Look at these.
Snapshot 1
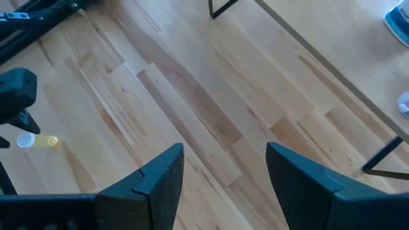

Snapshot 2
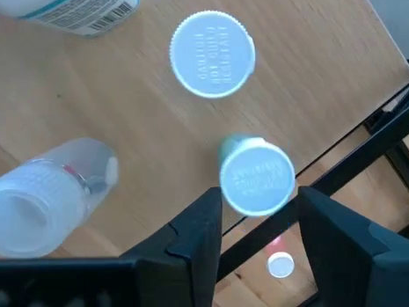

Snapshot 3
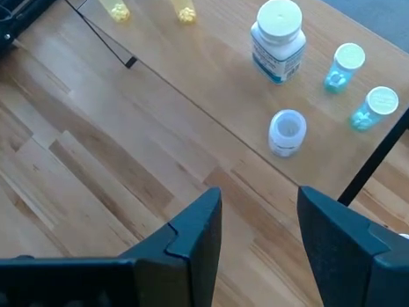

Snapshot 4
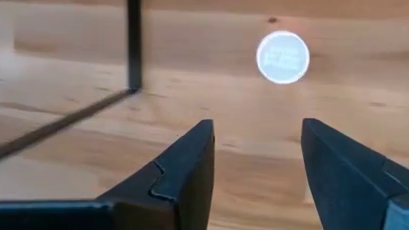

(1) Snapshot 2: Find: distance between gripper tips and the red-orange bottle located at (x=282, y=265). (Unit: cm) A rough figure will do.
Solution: 21 cm
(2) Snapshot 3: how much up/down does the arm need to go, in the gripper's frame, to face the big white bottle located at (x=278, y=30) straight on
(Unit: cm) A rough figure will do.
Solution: 7 cm up
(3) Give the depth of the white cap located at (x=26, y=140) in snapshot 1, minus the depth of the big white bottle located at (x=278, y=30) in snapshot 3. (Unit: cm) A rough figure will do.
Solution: 10 cm
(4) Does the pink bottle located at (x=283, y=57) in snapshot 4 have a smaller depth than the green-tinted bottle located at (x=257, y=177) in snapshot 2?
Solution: no
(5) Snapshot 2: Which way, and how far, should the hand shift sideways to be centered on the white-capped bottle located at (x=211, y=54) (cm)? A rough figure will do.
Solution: 2 cm to the left
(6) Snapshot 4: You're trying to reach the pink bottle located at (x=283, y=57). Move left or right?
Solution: right
